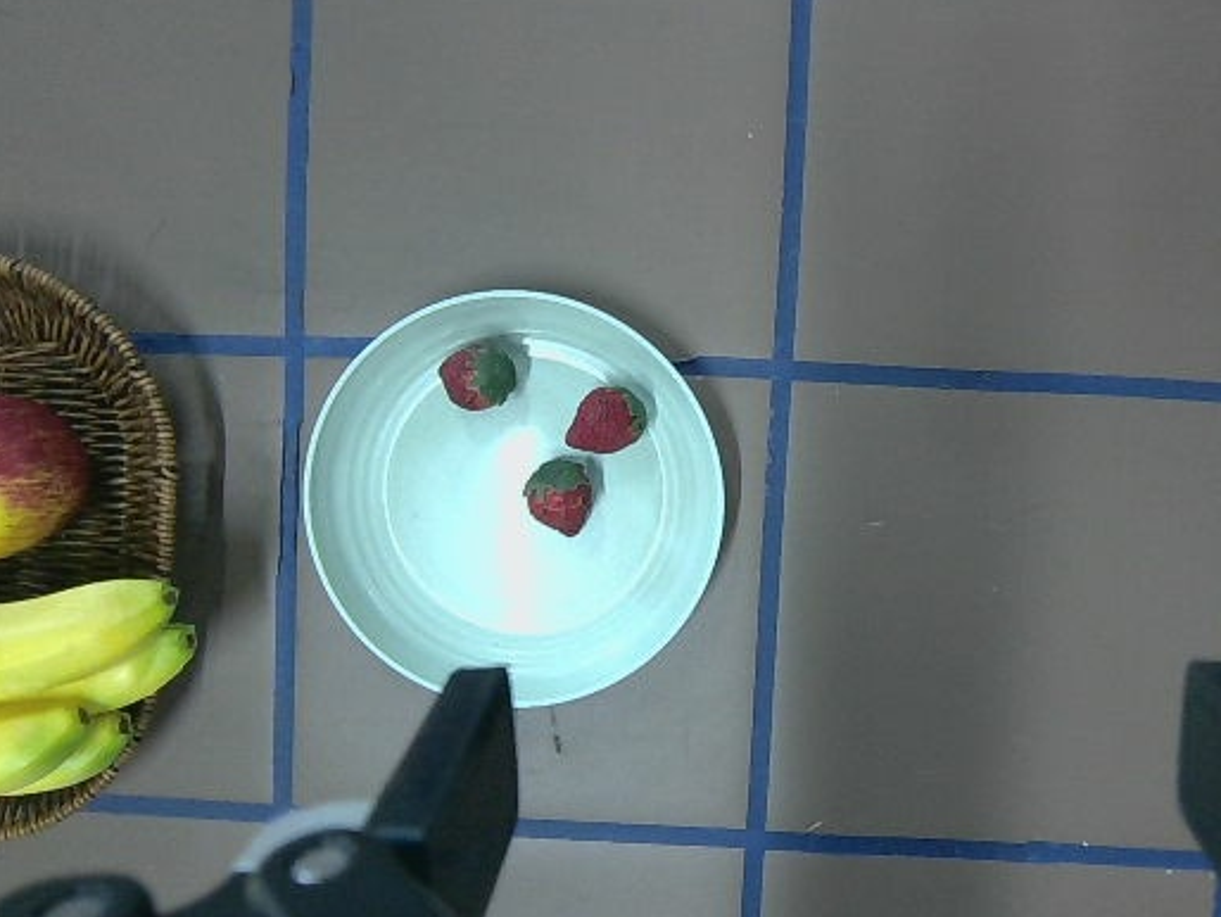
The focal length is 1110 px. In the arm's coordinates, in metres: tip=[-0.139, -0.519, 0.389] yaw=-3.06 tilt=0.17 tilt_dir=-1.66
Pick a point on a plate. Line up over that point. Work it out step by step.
Plate: at (414, 566)
Spot straight below the gripper: (785, 463)
Offset right in the picture: about -0.182 m
Offset up in the picture: about -0.047 m
Picture right, in the arm's axes = (cos(yaw), sin(yaw)) = (cos(-3.06), sin(-3.06)) = (-0.997, -0.082)
Picture up, in the arm's axes = (-sin(yaw), cos(yaw)) = (0.082, -0.997)
Move = offset right * picture right + offset up * picture up = -0.182 * (-0.997, -0.082) + (-0.047) * (0.082, -0.997) = (0.178, 0.062) m
Goal = tip + move = (-0.139, -0.519) + (0.178, 0.062) = (0.039, -0.457) m
Length of the move = sqrt(0.178^2 + 0.062^2) = 0.188 m
Already lined up (within 0.02 m)? 0.188 >= 0.02, so no
